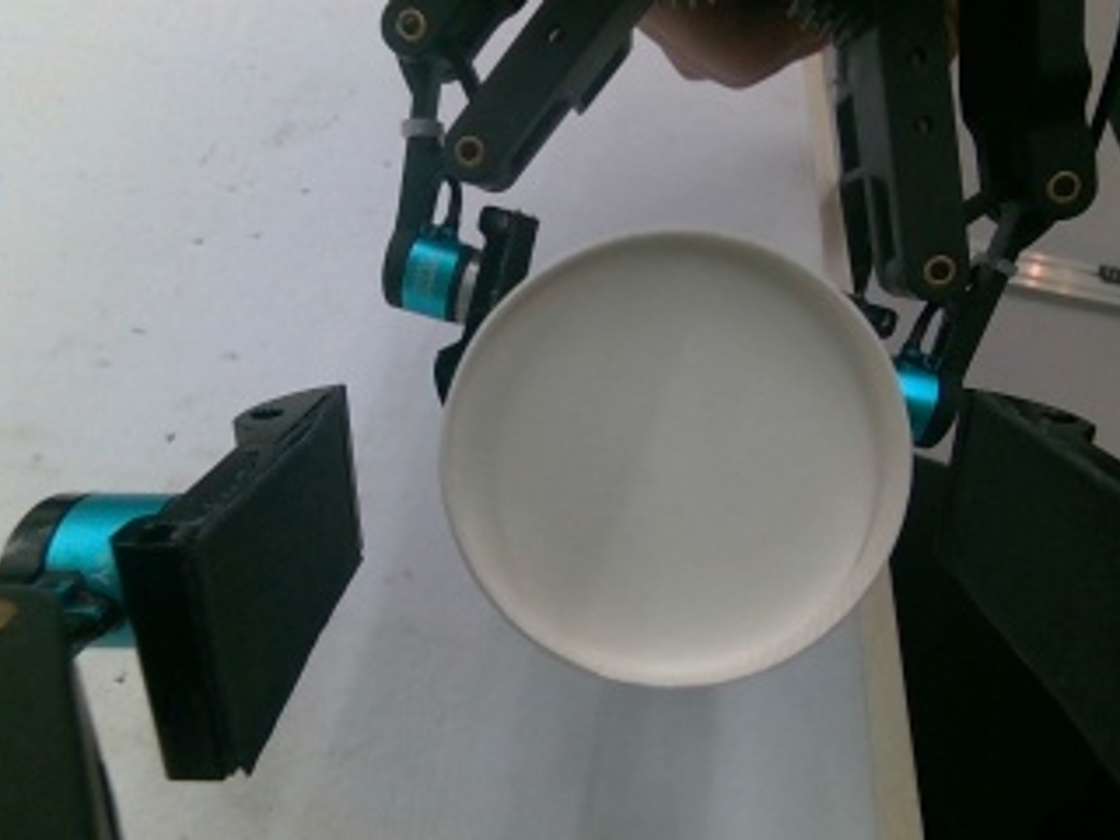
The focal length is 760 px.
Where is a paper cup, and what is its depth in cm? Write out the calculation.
Pixel: (677, 435)
Edges: (442, 458), (908, 458)
Size in pixels = 908 - 442 = 466 px
Real size ≈ 5.4 cm
Distance from the camera = focal length × real size / size in pixels = 760 × 5.4 / 466 = 8.8 cm
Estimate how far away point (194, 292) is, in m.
0.25
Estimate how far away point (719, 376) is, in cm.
8.7
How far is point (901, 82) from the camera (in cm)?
11.9
